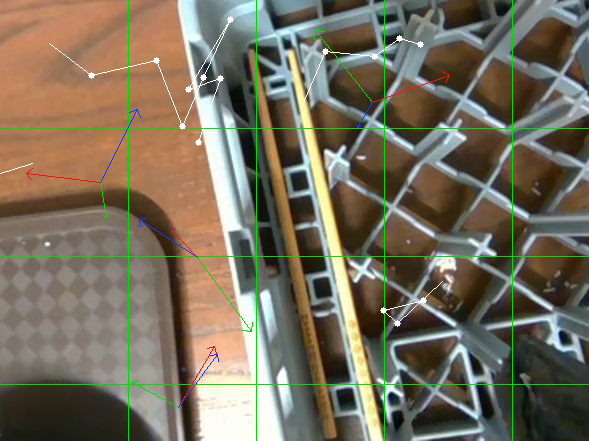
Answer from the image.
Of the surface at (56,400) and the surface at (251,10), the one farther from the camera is the surface at (56,400).
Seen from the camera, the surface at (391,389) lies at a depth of 0.307 m.
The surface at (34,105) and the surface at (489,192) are 0.312 m apart.
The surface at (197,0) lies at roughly 0.248 m from the camera.
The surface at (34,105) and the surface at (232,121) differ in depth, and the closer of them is the surface at (232,121).
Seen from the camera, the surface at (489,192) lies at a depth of 0.309 m.
